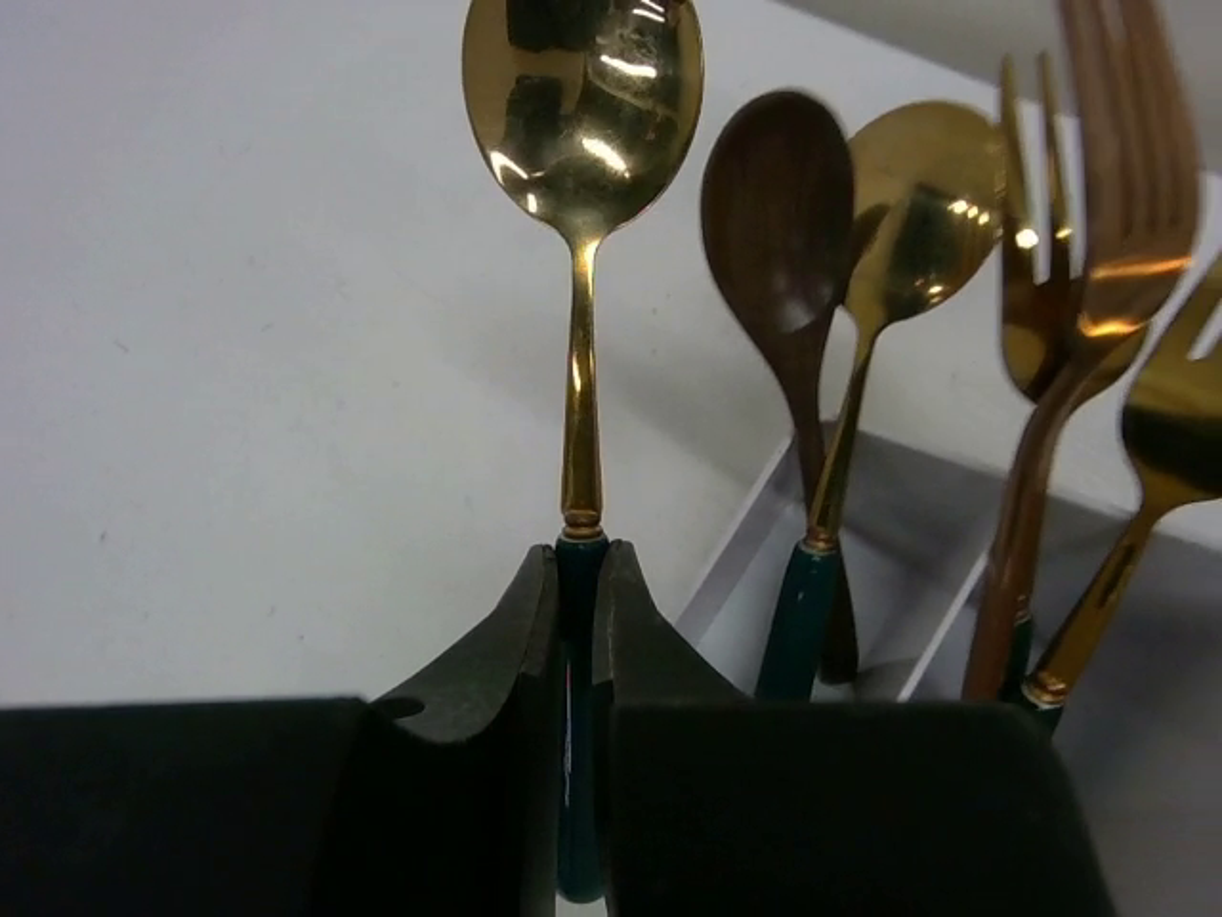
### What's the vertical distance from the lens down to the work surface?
About 24.4 centimeters

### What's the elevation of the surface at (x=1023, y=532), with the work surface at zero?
About 9.1 centimeters

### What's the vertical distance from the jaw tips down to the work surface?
About 9.9 centimeters

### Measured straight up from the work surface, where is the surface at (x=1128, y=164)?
About 14.4 centimeters

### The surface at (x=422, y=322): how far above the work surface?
About 0.0 centimeters

